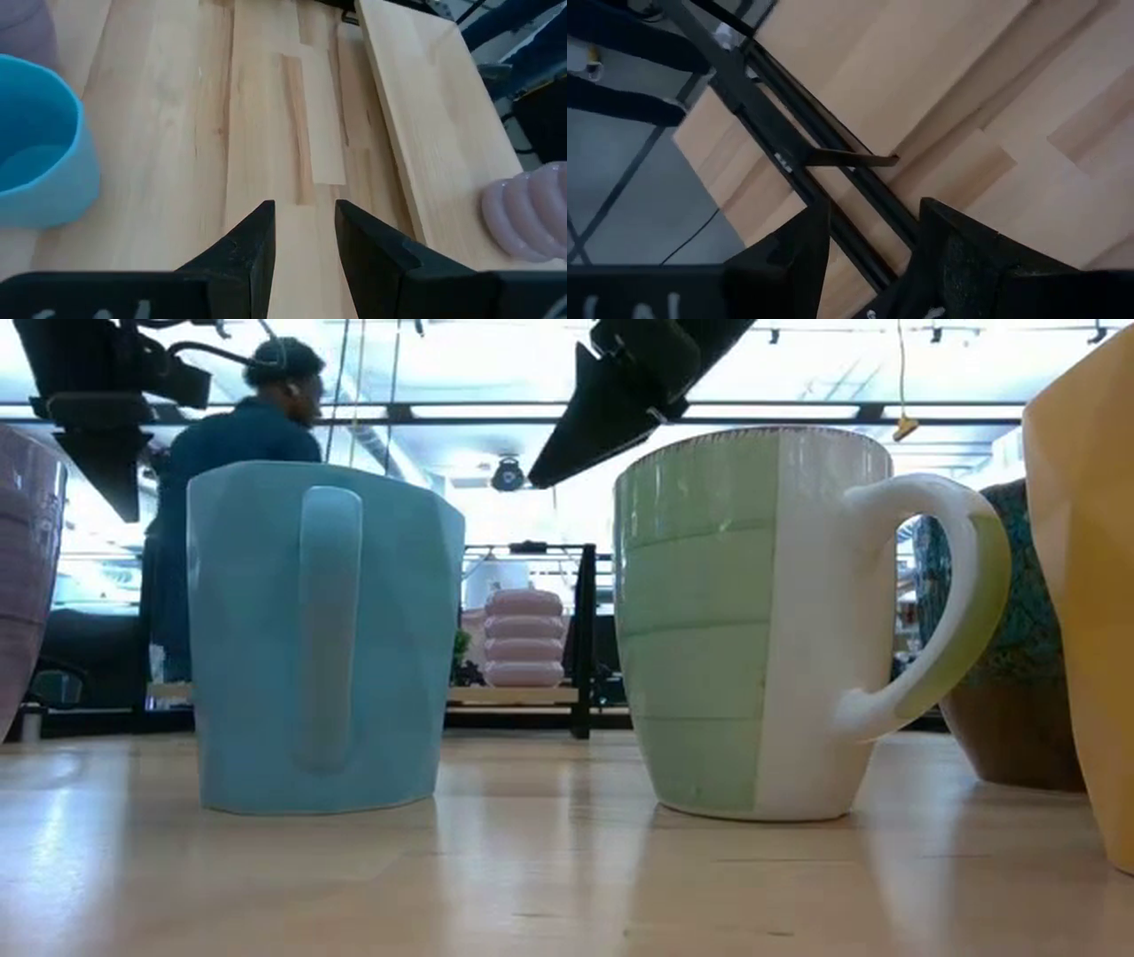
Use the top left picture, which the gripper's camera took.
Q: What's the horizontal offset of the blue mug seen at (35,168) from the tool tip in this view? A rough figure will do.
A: left by 21 cm
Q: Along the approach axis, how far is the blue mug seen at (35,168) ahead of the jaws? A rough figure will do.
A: 11 cm
